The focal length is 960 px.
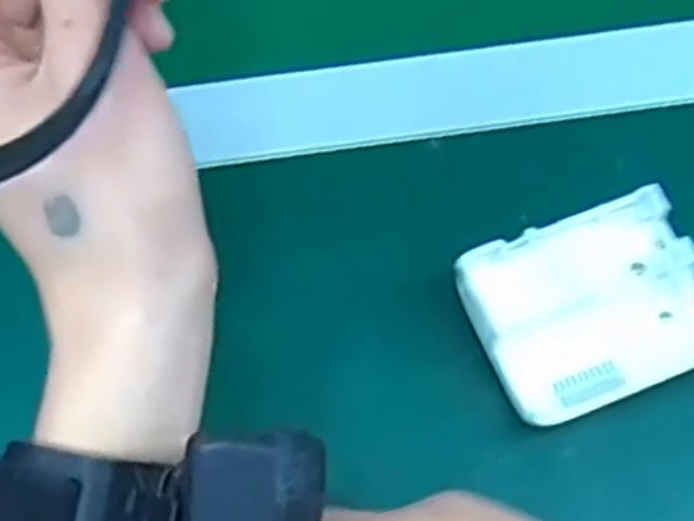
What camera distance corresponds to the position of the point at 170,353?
0.263 metres

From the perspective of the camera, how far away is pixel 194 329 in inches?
10.65

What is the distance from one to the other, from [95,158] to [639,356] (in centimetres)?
20.7

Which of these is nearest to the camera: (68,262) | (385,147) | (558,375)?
(68,262)

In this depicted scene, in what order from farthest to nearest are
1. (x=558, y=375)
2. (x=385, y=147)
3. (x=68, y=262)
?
(x=385, y=147), (x=558, y=375), (x=68, y=262)

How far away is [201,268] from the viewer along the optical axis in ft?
0.882

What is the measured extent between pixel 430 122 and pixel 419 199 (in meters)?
0.035

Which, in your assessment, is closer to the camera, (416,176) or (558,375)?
(558,375)

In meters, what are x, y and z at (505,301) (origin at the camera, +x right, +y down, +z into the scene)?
(0.057, 0.015, 0.347)

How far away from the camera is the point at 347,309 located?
37.6cm

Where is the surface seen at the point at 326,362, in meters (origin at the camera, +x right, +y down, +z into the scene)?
(-0.008, 0.039, 0.368)

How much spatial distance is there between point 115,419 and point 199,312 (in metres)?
0.038

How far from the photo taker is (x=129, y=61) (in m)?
0.240

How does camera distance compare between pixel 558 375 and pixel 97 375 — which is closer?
pixel 97 375

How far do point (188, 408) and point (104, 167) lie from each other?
0.072 metres

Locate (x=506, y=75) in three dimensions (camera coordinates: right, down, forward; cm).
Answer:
(7.2, -8.4, 44.0)

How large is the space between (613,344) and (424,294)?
0.251 feet

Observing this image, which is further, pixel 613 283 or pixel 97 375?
pixel 613 283

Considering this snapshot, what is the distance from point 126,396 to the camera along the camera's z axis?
0.254 m

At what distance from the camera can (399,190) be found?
387 mm

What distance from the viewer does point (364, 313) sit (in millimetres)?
377

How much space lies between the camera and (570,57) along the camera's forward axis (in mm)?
449
